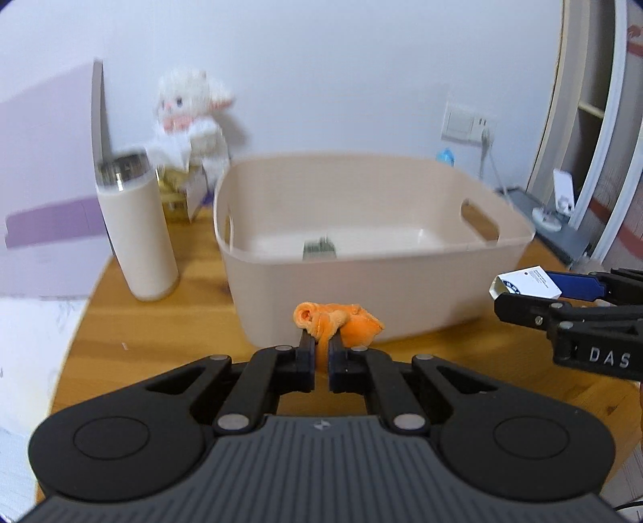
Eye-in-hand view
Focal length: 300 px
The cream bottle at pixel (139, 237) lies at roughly 247 millimeters from the camera.
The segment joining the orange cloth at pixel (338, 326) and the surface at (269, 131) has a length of 551 millimeters.
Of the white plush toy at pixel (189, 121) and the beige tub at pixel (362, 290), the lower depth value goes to the beige tub.
